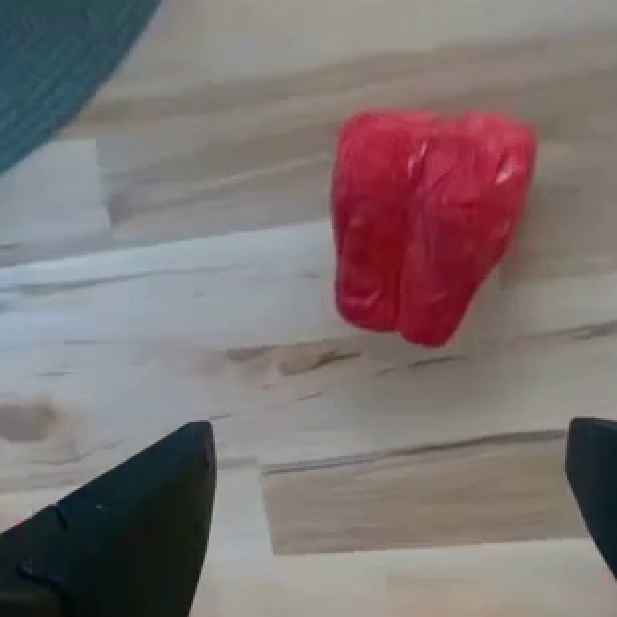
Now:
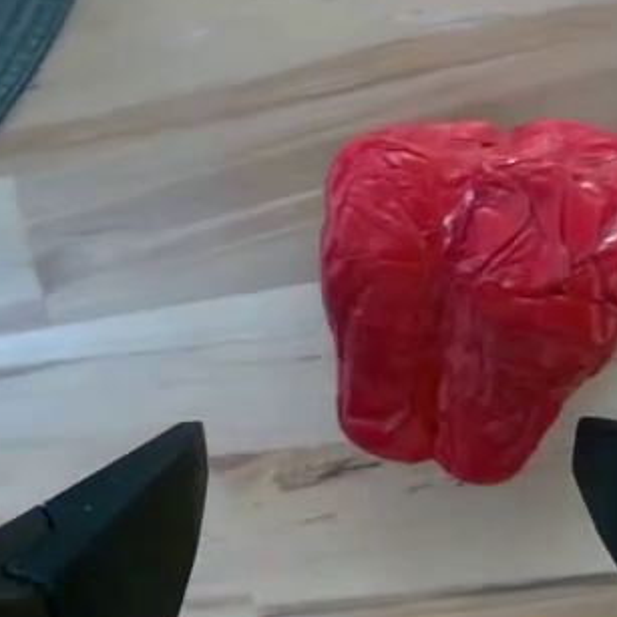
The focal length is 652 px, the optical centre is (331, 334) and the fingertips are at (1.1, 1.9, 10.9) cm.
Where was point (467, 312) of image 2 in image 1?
[420, 219]
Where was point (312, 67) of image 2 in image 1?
[322, 70]
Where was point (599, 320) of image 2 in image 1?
[497, 225]
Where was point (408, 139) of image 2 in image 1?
[388, 116]
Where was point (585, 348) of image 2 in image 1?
[490, 243]
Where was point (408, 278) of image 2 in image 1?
[386, 197]
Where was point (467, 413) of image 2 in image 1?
[419, 289]
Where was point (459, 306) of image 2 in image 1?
[415, 214]
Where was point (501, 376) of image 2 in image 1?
[440, 262]
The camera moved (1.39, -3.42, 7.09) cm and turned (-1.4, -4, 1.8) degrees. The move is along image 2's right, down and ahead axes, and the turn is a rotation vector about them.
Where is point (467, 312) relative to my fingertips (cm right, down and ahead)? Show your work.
In image 1: (420, 219)
Lens distortion: small
Without the rotation = (420, 219) rotated by (1.4, 4, -1.8) degrees = (463, 198)
Shift in y = 198 − 312 = -114 px
Pixels from centre = 198 − 334 = -136 px
Depth = (focal length × move down − pixels from centre × move ahead) ÷ shift = (652 × (-3.42) − (-136) × 7.09) ÷ (-114) = (-2229.84 − (-964.24)) ÷ (-114) = -1265.6 ÷ (-114) = 11.1 cm
Right of the camera = (x − centre x) × depth ÷ focal length = (467 − 331) × 11.1 ÷ 652 = 2.3 cm
Down from the camera = (y − centre y) × depth ÷ focal length = (312 − 334) × 11.1 ÷ 652 = -0.4 cm
Offset = (right, down, depth) − fingertips = (2.3, -0.4, 11.1) − (1.1, 1.9, 10.9) = (1.2, -2.3, 0.2) cm
Between the fingers? no
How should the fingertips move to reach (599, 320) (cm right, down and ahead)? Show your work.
In image 1: (497, 225)
Lens distortion: small
Without the rotation = (497, 225) rotated by (1.4, 4, -1.8) degrees = (543, 200)
Shift in y = 200 − 320 = -120 px
Pixels from centre = 200 − 334 = -134 px
Depth = (focal length × move down − pixels from centre × move ahead) ÷ shift = (652 × (-3.42) − (-134) × 7.09) ÷ (-120) = (-2229.84 − (-950.06)) ÷ (-120) = -1279.78 ÷ (-120) = 10.7 cm
Right of the camera = (x − centre x) × depth ÷ focal length = (599 − 331) × 10.7 ÷ 652 = 4.4 cm
Down from the camera = (y − centre y) × depth ÷ focal length = (320 − 334) × 10.7 ÷ 652 = -0.2 cm
Offset = (right, down, depth) − fingertips = (4.4, -0.2, 10.7) − (1.1, 1.9, 10.9) = (3.3, -2.1, -0.2) cm
Between the fingers? no
